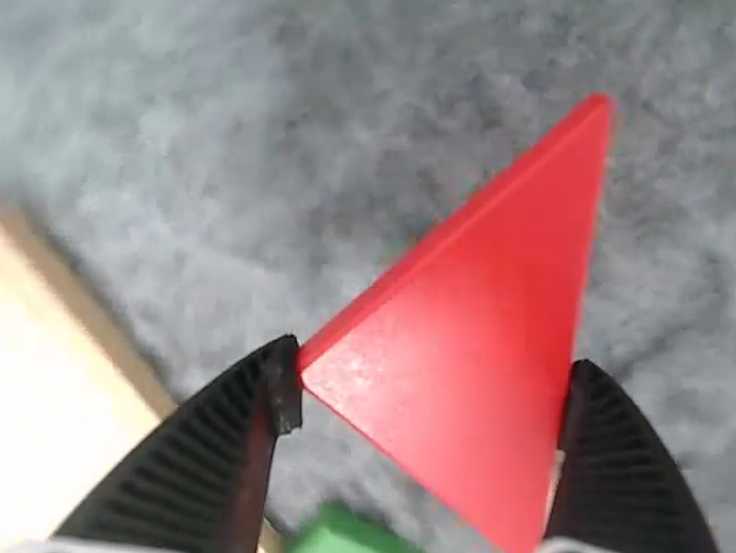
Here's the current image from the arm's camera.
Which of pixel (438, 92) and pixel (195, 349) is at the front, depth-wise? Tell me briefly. Should be pixel (438, 92).
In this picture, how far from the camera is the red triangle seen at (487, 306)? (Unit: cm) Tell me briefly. It's roughly 10.7 centimetres from the lens.
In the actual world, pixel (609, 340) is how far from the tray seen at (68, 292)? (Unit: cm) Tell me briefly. The distance is about 12.1 centimetres.
